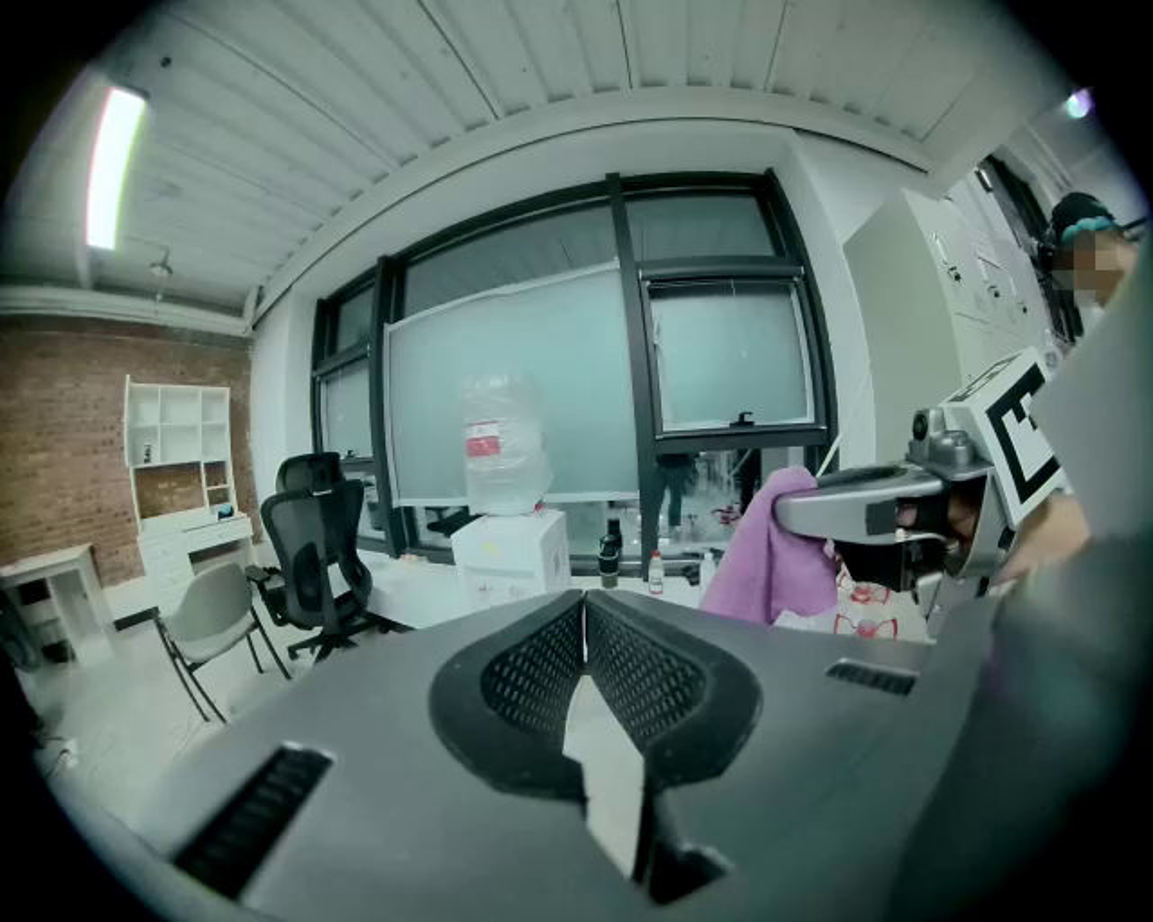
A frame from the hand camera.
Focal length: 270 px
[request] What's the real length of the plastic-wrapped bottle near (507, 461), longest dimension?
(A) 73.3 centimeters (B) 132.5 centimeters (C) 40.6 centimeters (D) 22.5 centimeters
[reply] C
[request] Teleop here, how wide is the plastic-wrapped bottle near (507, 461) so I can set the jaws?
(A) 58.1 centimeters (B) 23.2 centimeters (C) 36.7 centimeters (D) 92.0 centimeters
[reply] B
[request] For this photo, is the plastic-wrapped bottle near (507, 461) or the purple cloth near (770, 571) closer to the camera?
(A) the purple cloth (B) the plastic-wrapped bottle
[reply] A
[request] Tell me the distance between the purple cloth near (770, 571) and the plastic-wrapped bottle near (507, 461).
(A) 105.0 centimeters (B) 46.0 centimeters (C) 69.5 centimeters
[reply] C
